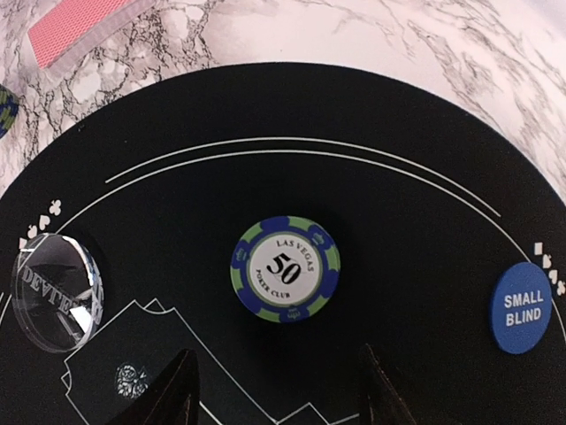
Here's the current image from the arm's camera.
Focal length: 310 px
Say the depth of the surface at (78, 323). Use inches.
4.6 in
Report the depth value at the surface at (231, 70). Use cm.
14.8 cm
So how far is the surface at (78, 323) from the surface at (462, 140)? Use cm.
21.4 cm
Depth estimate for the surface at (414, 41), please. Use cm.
15.5 cm
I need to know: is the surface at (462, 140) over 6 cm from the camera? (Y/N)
Y
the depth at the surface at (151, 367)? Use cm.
11.9 cm
